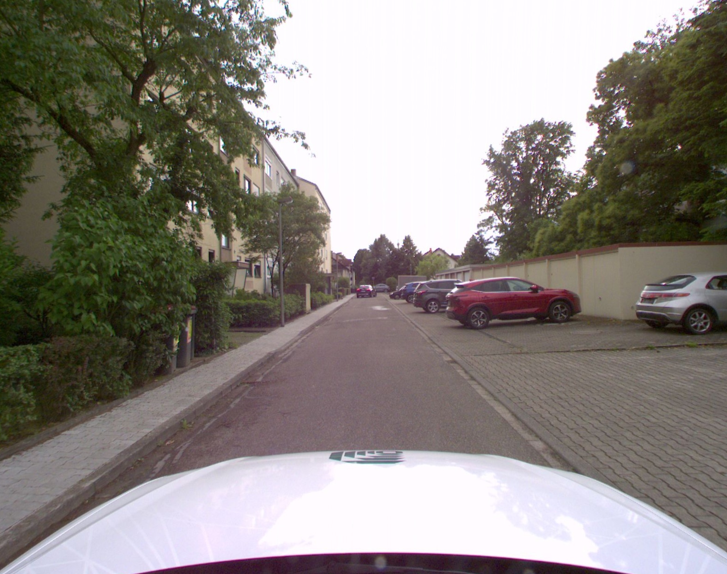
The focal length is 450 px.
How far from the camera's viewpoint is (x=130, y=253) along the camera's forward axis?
18.4ft

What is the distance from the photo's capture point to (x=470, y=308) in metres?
14.9

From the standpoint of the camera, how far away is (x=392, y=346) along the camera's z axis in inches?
426

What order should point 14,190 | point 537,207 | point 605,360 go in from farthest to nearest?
point 537,207
point 14,190
point 605,360

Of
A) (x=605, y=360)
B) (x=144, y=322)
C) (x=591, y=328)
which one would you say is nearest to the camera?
(x=144, y=322)

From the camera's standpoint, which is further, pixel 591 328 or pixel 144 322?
pixel 591 328

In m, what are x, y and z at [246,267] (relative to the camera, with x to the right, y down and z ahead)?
(-6.82, -1.15, 26.05)

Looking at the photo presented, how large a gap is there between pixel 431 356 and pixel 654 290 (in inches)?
255

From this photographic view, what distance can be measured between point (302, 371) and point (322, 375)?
27.2 inches

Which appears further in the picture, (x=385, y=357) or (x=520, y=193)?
(x=520, y=193)

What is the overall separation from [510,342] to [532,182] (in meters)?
41.6

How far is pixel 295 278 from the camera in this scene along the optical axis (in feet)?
92.4

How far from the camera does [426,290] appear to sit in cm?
2317

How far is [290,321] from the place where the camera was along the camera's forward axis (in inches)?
698

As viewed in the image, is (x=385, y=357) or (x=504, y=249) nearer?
(x=385, y=357)

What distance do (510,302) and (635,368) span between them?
7.23 meters

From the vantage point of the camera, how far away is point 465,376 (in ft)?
24.2

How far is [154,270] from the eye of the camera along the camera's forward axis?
19.8ft

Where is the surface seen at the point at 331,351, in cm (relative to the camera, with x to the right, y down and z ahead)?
(-76, 145, 1037)

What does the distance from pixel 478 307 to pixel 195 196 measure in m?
9.24

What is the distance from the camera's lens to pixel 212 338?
9.46m

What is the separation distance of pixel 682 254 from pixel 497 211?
38723 mm

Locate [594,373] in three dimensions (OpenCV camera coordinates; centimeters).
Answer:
(368, 136, 723)
